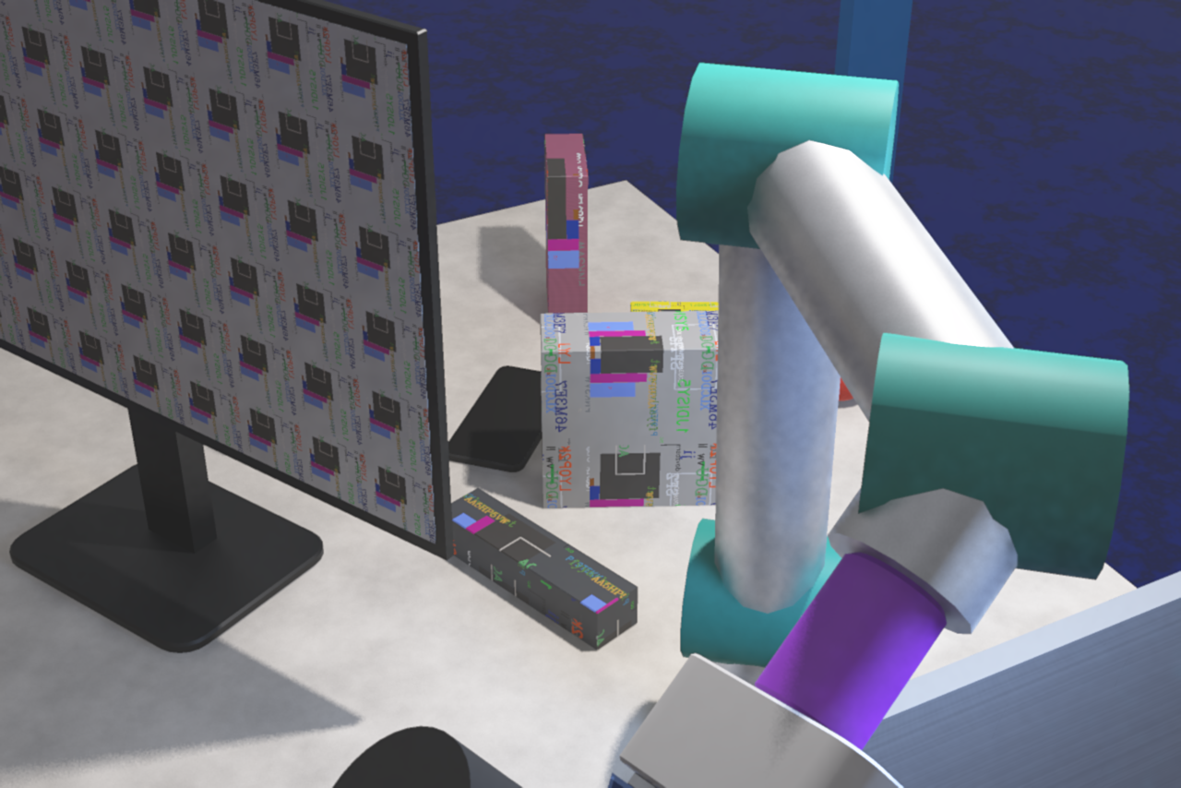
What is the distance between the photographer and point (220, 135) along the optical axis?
111.1 cm

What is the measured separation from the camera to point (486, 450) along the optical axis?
1.52 meters

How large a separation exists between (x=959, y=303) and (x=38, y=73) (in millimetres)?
731

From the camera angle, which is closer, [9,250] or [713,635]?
[713,635]

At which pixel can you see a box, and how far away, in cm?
(542,569), 132.9 cm

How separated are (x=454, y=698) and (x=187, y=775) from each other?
0.20 m

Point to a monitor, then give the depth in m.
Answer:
[224, 286], 1.183 m

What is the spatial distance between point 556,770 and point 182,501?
388 mm

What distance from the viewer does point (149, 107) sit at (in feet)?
3.75

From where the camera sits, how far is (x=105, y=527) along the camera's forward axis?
1418mm

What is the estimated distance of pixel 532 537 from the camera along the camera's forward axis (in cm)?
136.3

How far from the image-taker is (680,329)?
4.593 ft

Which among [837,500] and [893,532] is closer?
[893,532]

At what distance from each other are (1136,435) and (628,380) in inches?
75.63

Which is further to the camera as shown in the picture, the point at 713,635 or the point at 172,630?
the point at 172,630

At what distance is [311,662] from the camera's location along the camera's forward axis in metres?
1.29

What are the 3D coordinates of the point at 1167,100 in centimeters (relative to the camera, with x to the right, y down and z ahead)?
(146.3, -74.5, 431.4)

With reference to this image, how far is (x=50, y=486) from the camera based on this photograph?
1.48m

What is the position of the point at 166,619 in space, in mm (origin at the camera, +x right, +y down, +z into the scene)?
(-329, 175, 1321)
